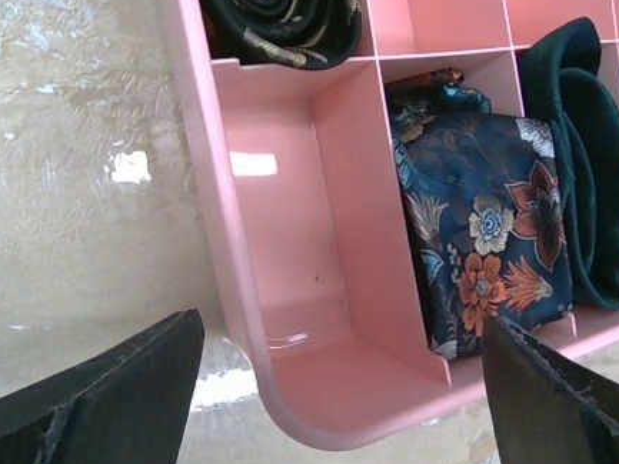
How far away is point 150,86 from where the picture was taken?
0.746 feet

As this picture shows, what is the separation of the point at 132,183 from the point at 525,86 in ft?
0.530

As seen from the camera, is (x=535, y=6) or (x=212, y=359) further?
(x=535, y=6)

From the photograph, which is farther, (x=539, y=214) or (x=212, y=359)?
(x=212, y=359)

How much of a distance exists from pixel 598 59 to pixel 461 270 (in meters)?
0.117

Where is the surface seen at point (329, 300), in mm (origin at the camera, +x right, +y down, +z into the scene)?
(9, 31, 251)

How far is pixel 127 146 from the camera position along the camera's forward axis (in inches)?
8.85

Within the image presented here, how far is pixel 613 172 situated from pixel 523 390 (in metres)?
0.156

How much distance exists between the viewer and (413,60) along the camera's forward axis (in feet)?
0.689

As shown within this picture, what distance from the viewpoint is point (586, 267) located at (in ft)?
0.694

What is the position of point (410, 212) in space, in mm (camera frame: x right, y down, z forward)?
(36, -7, 195)

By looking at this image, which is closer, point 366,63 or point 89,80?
point 366,63

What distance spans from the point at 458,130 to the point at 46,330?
0.170 metres

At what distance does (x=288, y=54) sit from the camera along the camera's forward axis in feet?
0.595

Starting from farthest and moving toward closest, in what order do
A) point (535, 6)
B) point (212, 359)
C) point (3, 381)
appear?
1. point (535, 6)
2. point (212, 359)
3. point (3, 381)

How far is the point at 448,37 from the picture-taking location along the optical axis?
25.1 cm

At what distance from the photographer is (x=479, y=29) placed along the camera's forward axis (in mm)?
236

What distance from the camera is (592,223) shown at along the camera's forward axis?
0.216 metres

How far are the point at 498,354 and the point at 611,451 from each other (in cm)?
5.8

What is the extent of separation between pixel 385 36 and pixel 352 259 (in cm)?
10.8

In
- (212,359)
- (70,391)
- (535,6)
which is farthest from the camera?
(535,6)

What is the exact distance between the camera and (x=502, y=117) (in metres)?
0.209

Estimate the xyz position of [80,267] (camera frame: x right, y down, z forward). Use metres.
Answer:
(-0.086, 0.014, 0.220)
